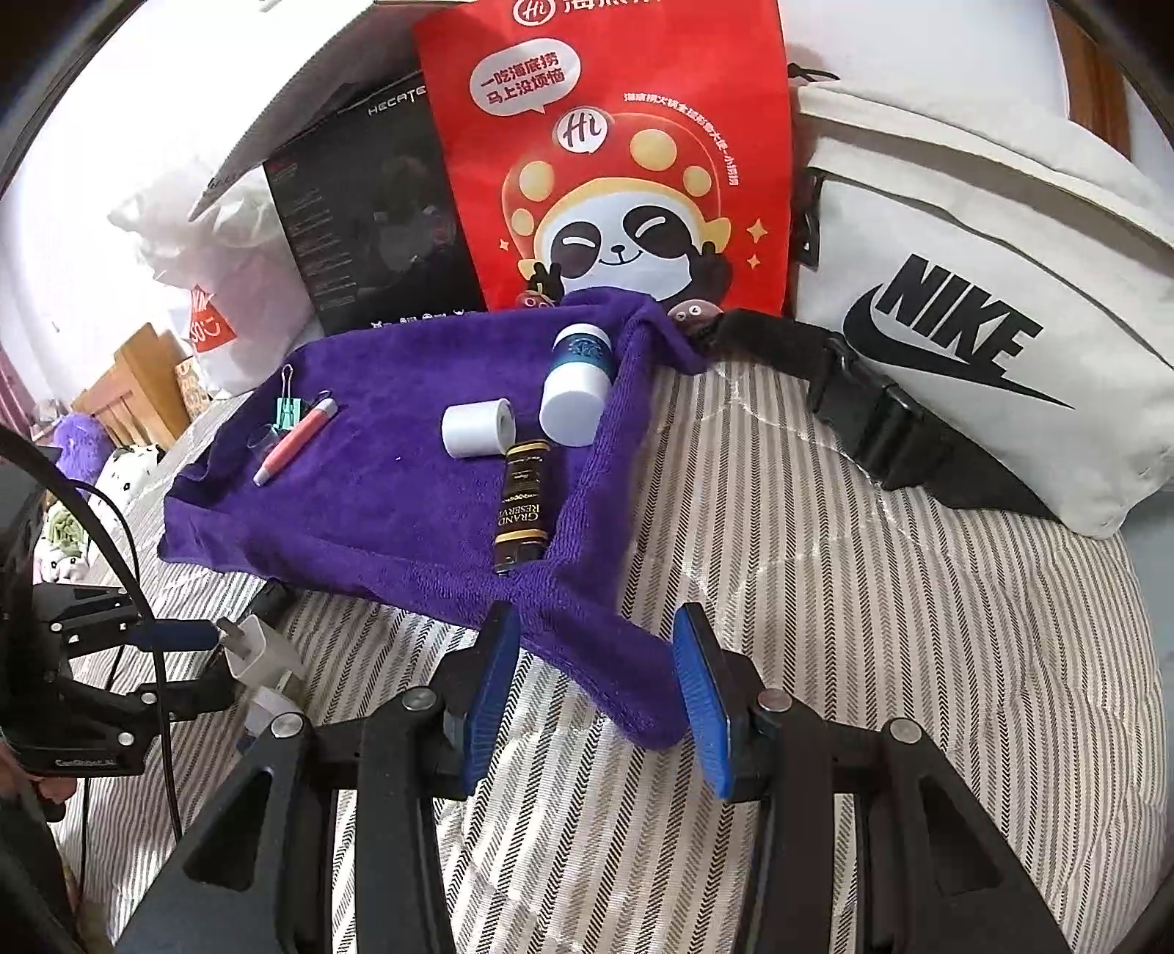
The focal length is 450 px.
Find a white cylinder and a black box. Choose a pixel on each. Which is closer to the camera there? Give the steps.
White cylinder: pixel (483, 428), depth ≈ 21.5 cm
Black box: pixel (360, 187), depth ≈ 26.7 cm
Depths: 21.5 < 26.7
Answer: white cylinder
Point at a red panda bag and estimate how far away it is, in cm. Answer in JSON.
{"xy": [617, 140], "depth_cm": 20.9}
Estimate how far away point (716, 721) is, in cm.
7.4
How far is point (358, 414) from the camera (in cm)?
29.2
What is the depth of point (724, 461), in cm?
21.7
